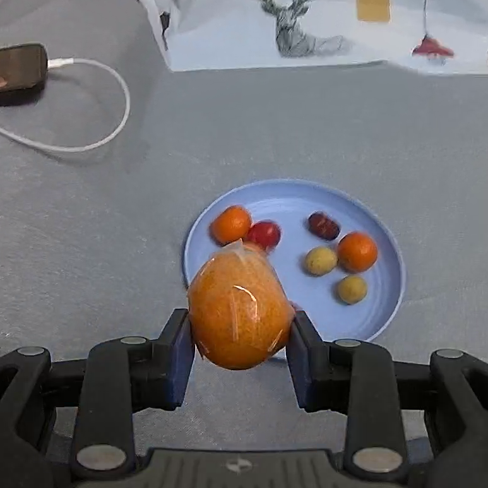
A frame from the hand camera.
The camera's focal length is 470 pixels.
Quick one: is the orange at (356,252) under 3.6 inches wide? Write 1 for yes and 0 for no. 1
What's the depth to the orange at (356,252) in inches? 16.3 inches
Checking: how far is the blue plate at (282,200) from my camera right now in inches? 18.7 inches
